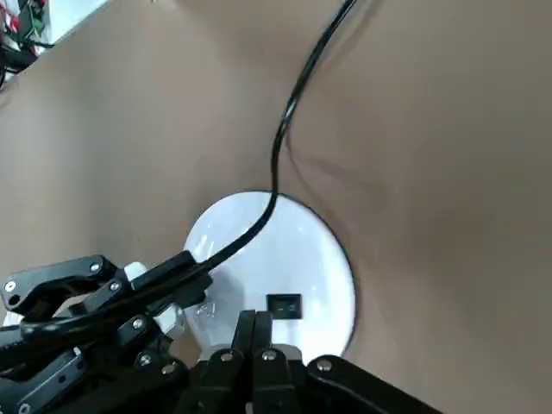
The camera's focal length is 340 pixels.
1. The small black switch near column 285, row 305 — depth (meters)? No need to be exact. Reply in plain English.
The camera sees the small black switch near column 285, row 305 at a depth of 0.21 meters.
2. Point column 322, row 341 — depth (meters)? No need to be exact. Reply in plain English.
The camera sees point column 322, row 341 at a depth of 0.20 meters.
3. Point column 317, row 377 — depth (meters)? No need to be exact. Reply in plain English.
The camera sees point column 317, row 377 at a depth of 0.10 meters.
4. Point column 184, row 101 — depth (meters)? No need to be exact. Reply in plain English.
The camera sees point column 184, row 101 at a depth of 0.27 meters.
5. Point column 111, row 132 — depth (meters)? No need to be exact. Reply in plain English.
The camera sees point column 111, row 132 at a depth of 0.32 meters.
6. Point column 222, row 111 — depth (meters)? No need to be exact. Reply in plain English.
The camera sees point column 222, row 111 at a depth of 0.25 meters.
